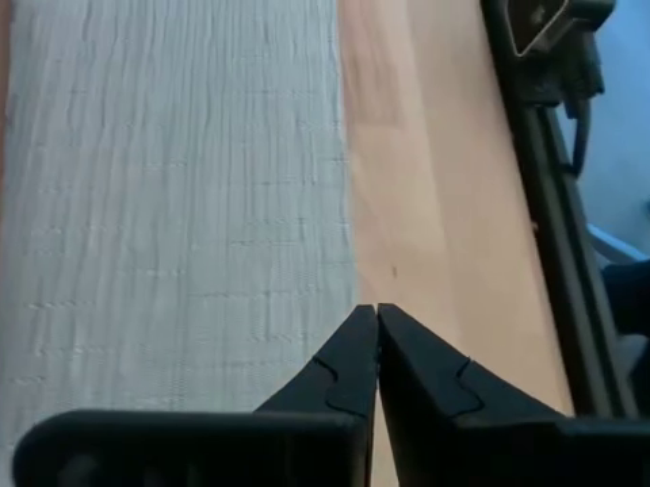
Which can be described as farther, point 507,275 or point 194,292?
point 507,275

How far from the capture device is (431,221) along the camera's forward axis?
219 mm

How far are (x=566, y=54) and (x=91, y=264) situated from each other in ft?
0.833

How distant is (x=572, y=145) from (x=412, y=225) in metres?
0.100

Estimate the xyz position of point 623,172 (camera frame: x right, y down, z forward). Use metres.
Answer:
(0.877, -0.209, 1.288)

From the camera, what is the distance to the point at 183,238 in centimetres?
20.0

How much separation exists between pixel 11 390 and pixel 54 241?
6.3cm

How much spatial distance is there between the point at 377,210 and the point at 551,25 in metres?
0.130

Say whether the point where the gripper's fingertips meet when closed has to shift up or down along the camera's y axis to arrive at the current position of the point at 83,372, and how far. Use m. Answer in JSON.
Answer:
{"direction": "down", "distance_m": 0.032}

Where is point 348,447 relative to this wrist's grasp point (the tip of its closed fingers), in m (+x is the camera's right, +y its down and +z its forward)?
(-0.007, -0.004, -0.076)

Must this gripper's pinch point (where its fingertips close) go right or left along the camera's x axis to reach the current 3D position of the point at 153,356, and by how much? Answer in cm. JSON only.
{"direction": "left", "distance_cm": 8.0}

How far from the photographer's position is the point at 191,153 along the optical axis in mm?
216

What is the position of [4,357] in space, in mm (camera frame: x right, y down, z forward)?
(-129, 46, 173)

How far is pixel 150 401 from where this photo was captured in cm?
17.4

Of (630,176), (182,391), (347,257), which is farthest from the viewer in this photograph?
(630,176)

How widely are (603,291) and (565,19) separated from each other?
0.444ft

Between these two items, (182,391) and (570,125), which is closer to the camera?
(182,391)

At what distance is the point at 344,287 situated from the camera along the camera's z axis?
0.201 m

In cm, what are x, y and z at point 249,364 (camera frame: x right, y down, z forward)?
(-3.2, 5.1, 18.4)

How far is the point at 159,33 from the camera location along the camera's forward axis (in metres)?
0.240

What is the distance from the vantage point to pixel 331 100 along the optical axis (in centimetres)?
23.8

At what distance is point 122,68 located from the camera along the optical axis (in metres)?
0.229

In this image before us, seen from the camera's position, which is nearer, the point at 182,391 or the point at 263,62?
the point at 182,391

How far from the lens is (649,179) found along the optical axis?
4.248 ft

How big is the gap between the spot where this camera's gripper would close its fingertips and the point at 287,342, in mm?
87

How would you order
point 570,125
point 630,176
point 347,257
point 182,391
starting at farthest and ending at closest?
point 630,176 > point 570,125 > point 347,257 > point 182,391

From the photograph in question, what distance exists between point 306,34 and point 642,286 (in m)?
0.624
